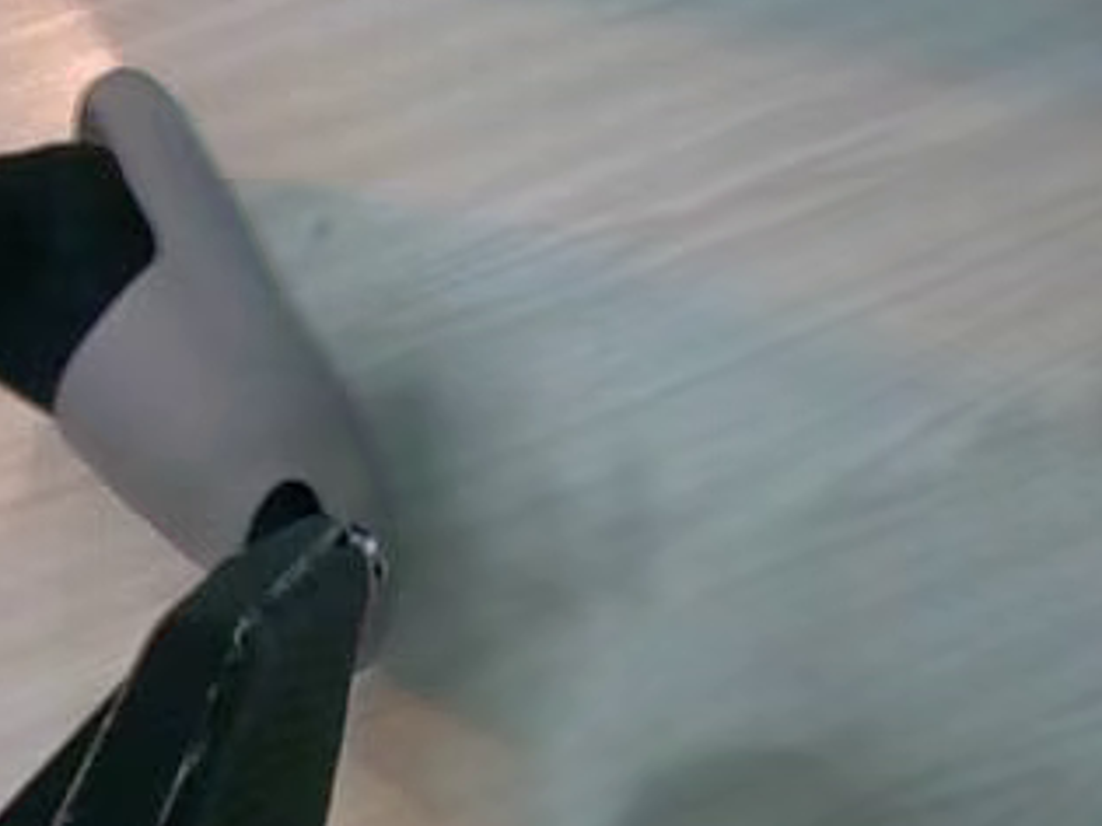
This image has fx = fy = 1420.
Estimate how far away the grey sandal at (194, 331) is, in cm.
51.0
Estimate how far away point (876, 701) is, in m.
0.57
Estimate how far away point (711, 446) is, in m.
0.61
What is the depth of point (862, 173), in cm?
66.3
